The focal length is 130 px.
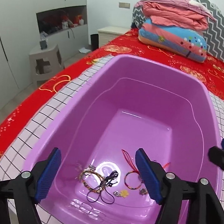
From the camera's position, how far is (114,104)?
0.375 metres

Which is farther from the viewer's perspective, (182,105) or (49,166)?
(182,105)

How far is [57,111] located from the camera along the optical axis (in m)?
0.403

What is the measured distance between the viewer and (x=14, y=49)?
93.8 centimetres

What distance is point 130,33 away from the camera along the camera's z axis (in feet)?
4.071

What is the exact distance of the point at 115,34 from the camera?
4.834 feet

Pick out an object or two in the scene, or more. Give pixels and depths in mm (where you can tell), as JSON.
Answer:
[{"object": "purple plastic tub", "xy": [139, 65], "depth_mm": 316}, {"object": "yellow flower charm", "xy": [124, 193], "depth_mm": 253}, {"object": "coloured ring bracelet", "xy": [131, 180]}, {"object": "grey stool", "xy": [45, 60]}, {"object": "braided bracelet", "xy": [92, 178]}]

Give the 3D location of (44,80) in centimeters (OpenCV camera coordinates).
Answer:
(-71.1, -34.9, 118.7)

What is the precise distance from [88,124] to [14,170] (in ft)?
0.860

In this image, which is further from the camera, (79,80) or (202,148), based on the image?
(79,80)

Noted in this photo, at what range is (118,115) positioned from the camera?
409 mm

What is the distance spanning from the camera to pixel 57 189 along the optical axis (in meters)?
0.150

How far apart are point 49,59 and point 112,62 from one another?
1057 mm

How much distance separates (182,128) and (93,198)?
0.292m

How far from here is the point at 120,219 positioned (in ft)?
0.681

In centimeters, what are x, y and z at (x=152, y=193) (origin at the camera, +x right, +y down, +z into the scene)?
(2.9, 5.5, 7.2)

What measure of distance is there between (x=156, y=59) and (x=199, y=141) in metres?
0.729

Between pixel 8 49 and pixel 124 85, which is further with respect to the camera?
pixel 8 49
